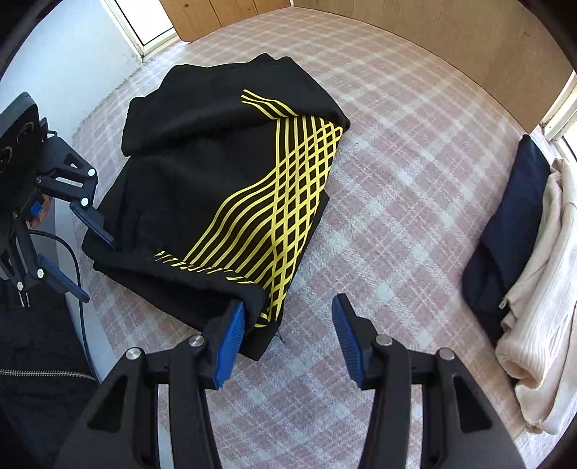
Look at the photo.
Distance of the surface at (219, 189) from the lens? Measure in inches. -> 6.8 inches
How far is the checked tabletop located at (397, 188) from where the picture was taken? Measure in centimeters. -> 17.2 centimeters
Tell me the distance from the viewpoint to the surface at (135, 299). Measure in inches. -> 7.0 inches
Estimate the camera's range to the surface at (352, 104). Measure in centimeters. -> 20.1 centimeters
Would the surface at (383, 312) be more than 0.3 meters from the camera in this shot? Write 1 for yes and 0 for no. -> 0
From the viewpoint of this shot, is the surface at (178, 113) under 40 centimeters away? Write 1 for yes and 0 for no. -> 1
